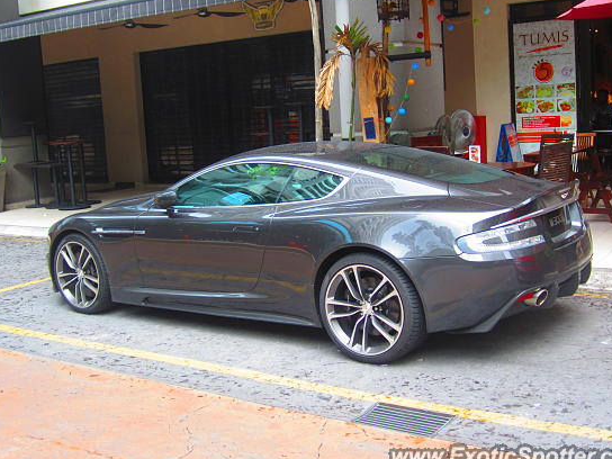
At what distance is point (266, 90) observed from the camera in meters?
15.5

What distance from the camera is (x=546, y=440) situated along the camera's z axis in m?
4.04

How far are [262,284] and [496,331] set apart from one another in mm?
1753

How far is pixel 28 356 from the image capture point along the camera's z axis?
19.7 ft

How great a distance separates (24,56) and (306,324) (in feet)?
39.0

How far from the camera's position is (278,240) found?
558cm

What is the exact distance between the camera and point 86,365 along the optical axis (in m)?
5.71

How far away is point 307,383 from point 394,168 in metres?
1.63

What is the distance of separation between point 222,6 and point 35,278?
782cm

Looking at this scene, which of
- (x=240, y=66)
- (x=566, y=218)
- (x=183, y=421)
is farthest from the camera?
(x=240, y=66)

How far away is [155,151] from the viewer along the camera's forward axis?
693 inches

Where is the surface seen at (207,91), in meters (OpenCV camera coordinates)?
(-2.06, -2.89, 16.46)

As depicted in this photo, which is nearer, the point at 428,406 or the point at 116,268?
the point at 428,406

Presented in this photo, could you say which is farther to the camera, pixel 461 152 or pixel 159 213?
pixel 461 152

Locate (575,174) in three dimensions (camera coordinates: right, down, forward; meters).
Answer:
(3.30, -0.67, 9.66)

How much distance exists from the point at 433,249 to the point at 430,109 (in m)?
6.96

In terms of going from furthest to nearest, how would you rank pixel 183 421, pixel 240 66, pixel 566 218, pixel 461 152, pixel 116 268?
pixel 240 66 > pixel 461 152 > pixel 116 268 > pixel 566 218 > pixel 183 421

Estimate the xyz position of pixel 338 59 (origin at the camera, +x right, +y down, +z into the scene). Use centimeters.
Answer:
(39, -207, 954)

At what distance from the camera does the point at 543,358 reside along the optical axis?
206 inches

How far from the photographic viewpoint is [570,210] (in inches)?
220

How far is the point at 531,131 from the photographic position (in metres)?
12.8

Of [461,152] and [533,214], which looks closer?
[533,214]

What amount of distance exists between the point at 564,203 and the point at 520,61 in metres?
7.89
